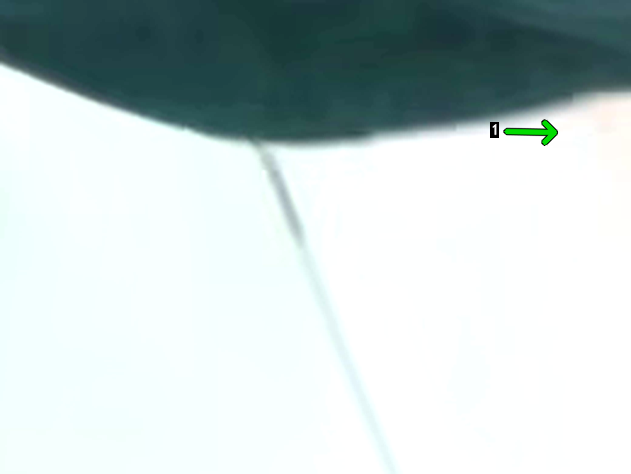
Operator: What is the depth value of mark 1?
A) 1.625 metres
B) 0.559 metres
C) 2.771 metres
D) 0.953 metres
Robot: D
